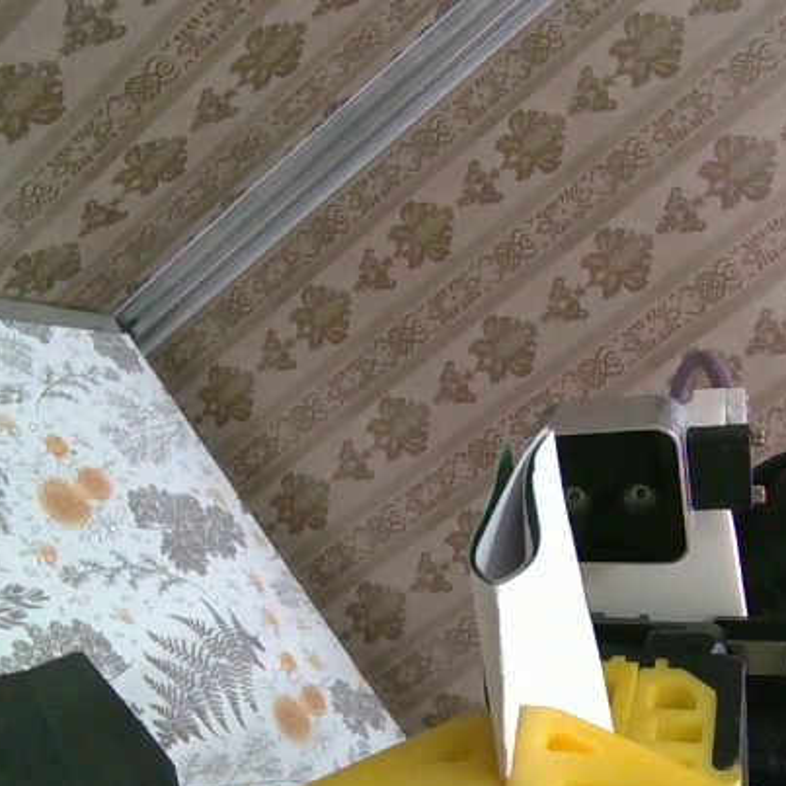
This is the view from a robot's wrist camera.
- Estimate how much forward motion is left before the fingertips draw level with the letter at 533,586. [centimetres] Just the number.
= 0.8
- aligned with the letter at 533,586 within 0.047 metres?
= yes
